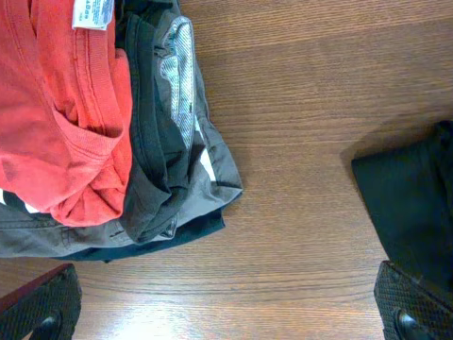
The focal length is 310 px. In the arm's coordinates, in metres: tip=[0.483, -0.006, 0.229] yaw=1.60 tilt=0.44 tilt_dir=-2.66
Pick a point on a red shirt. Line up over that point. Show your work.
Red shirt: at (31, 104)
Where the gripper would land: (273, 188)
Offset right in the picture ≈ -0.193 m
Offset up in the picture ≈ 0.076 m
Picture right, in the arm's axes = (cos(yaw), sin(yaw)) = (cos(1.60), sin(1.60)) = (-0.029, 1.000)
Picture up, in the arm's axes = (-sin(yaw), cos(yaw)) = (-1.000, -0.029)
Move = offset right × picture right + offset up × picture up = -0.193 × (-0.029, 1.000) + 0.076 × (-1.000, -0.029) = (-0.070, -0.195) m
New position = tip + move = (0.483, -0.006) + (-0.070, -0.195) = (0.413, -0.201) m
Distance to move = √((-0.070)² + (-0.195)²) = 0.207 m
Lined up to begin with (within 0.02 m)? 0.207 ≥ 0.02, so no
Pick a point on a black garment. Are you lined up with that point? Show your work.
Black garment: at (440, 184)
Where the gripper would land: (273, 188)
Offset right in the picture ≈ 0.156 m
Offset up in the picture ≈ 0.010 m
Picture right, in the arm's axes = (cos(yaw), sin(yaw)) = (cos(1.60), sin(1.60)) = (-0.029, 1.000)
Picture up, in the arm's axes = (-sin(yaw), cos(yaw)) = (-1.000, -0.029)
Move = offset right × picture right + offset up × picture up = 0.156 × (-0.029, 1.000) + 0.010 × (-1.000, -0.029) = (-0.015, 0.156) m
New position = tip + move = (0.483, -0.006) + (-0.015, 0.156) = (0.468, 0.150) m
Distance to move = √((-0.015)² + 0.156²) = 0.157 m
Lined up (within 0.02 m)? 0.157 ≥ 0.02, so no
